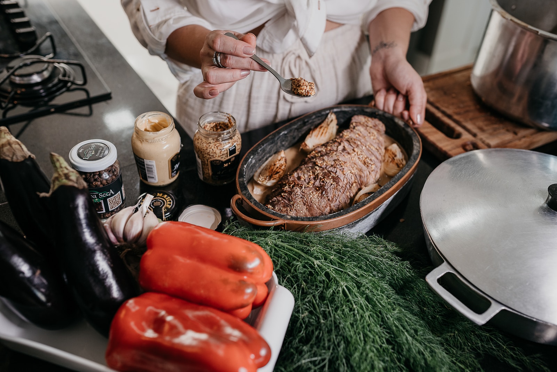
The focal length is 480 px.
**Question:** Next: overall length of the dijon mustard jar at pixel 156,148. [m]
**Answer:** At its longest, the dijon mustard jar at pixel 156,148 measures roughly 0.11 meters.

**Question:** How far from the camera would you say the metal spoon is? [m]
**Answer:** As far as I can tell, the metal spoon is 0.75 meters from the camera.

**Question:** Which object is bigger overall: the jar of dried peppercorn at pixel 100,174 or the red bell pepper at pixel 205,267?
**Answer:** If the jar of dried peppercorn at pixel 100,174 and the red bell pepper at pixel 205,267 were placed side by side, the bigger would be the red bell pepper.

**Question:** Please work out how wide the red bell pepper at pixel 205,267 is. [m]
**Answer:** The width across the red bell pepper at pixel 205,267 works out to 0.07 meters.

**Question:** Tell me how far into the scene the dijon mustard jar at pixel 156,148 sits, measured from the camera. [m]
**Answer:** Relative to the camera, the dijon mustard jar at pixel 156,148 sits at a depth of 0.71 meters.

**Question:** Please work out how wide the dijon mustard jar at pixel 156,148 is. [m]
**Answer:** Width-wise, the dijon mustard jar at pixel 156,148 comes in at 0.07 meters.

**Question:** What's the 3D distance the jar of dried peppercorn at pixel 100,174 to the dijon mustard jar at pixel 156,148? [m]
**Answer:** Straight-line distance, the jar of dried peppercorn at pixel 100,174 to the dijon mustard jar at pixel 156,148: 0.10 meters.

